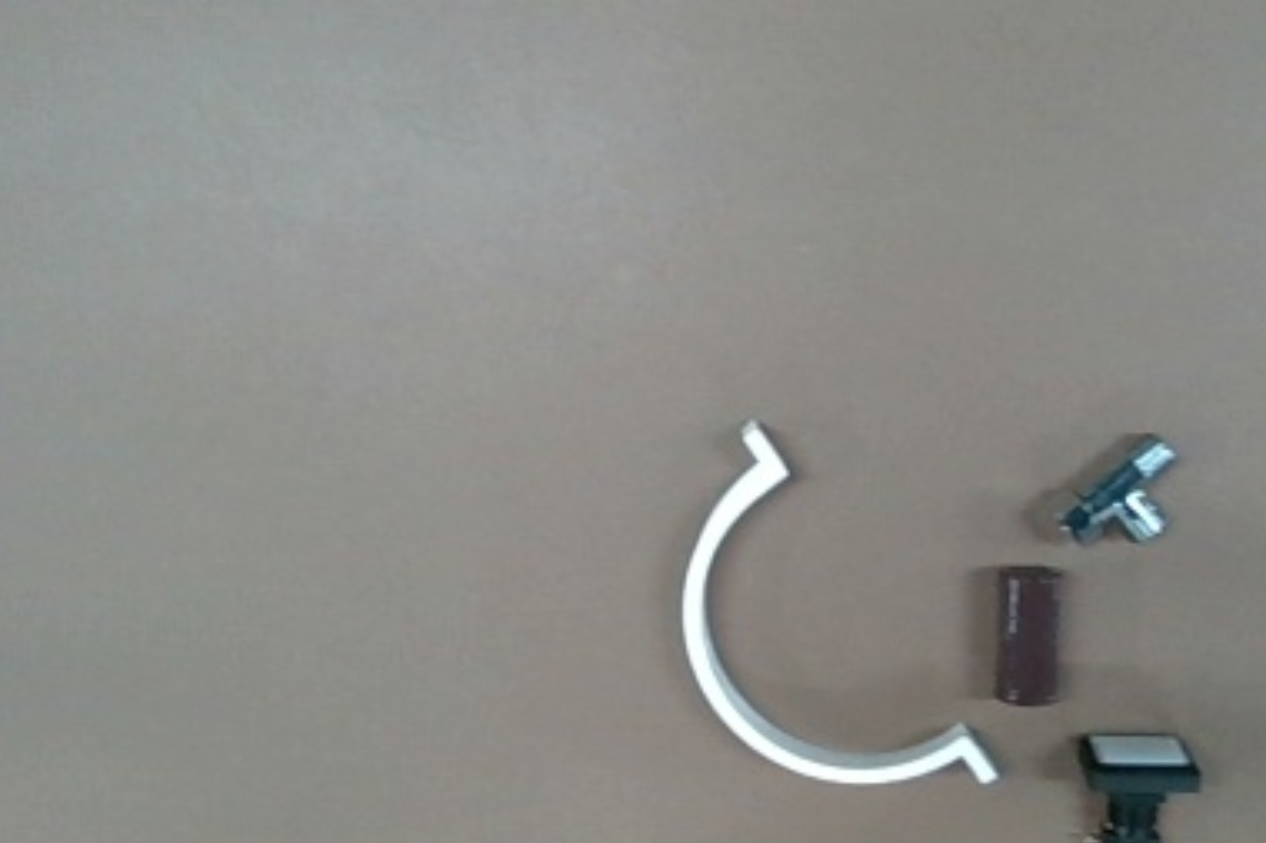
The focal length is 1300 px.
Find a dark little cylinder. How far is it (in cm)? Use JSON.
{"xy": [1031, 591], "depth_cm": 58.7}
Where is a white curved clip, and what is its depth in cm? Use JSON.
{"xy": [801, 758], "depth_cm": 60.9}
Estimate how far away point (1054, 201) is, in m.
0.582
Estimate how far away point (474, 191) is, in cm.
59.5
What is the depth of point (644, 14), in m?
0.578
